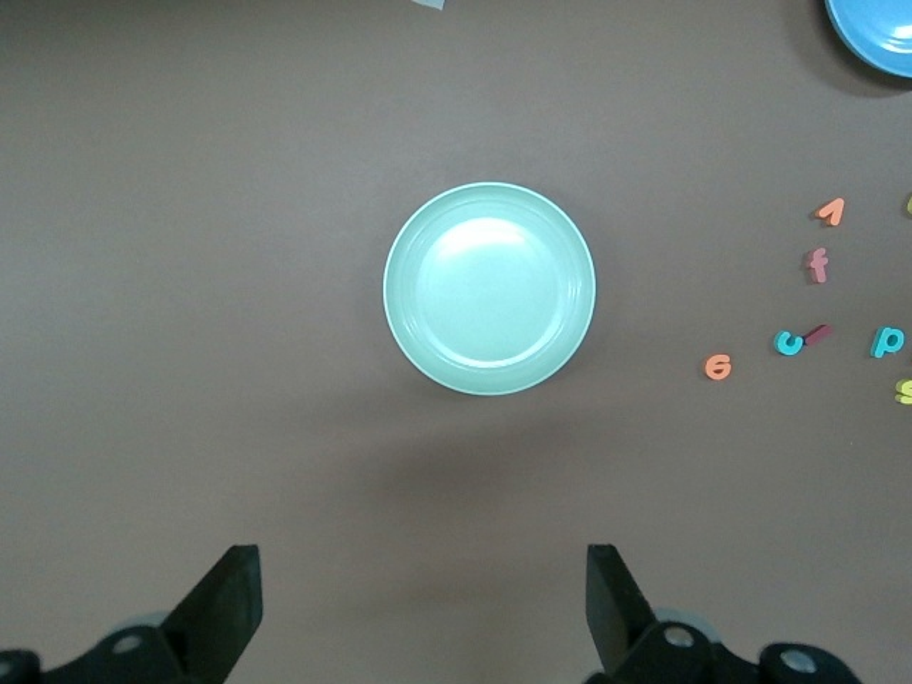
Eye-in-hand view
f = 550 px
In reality, the plate @ column 489, row 278 is 196 mm wide.
The estimated depth of the plate @ column 489, row 278 from the camera is 528 mm.
